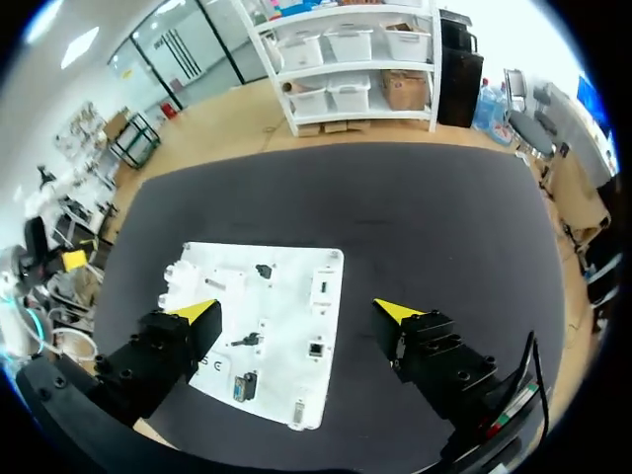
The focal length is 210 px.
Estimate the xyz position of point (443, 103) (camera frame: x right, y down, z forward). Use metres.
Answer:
(0.975, -0.895, 1.014)

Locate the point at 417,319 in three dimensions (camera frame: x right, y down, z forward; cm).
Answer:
(5.4, 4.3, 8.4)

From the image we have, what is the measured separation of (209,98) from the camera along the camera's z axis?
8.555 ft

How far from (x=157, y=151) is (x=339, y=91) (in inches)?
102.07

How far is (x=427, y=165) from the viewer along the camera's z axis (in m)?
0.316

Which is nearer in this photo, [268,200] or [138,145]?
[268,200]

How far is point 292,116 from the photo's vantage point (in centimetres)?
139.3

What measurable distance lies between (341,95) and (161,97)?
3.235 m

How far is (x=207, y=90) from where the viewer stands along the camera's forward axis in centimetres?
247.0

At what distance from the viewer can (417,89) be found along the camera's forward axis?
38.72 inches

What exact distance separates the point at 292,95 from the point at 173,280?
1.359 meters

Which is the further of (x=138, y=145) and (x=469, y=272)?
(x=138, y=145)

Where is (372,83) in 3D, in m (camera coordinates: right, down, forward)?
(0.573, -1.241, 1.369)

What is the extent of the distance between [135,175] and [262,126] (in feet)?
6.920

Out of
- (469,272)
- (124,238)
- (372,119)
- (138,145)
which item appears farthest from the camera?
(138,145)

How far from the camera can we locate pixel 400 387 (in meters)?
0.184

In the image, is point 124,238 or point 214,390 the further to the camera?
point 124,238

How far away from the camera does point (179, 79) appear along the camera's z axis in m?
2.177

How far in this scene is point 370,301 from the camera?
0.813ft

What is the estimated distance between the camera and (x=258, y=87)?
2.208 metres

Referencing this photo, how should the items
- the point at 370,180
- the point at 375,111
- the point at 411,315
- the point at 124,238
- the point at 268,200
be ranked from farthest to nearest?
the point at 375,111, the point at 124,238, the point at 268,200, the point at 370,180, the point at 411,315

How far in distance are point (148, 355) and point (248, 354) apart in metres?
0.239

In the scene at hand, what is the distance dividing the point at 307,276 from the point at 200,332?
20.3 centimetres
